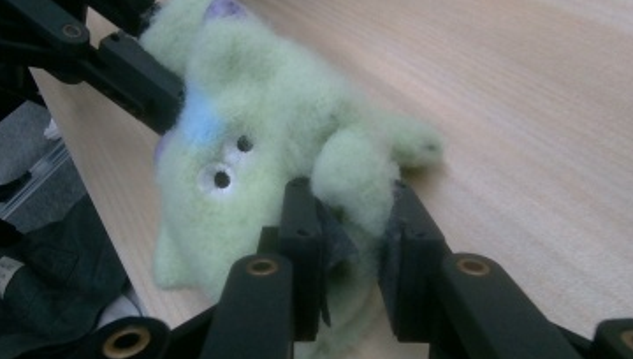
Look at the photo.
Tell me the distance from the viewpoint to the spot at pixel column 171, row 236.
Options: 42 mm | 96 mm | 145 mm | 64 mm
96 mm
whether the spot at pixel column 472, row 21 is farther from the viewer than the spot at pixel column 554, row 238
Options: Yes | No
Yes
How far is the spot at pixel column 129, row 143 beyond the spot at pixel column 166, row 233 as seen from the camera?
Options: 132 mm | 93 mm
93 mm
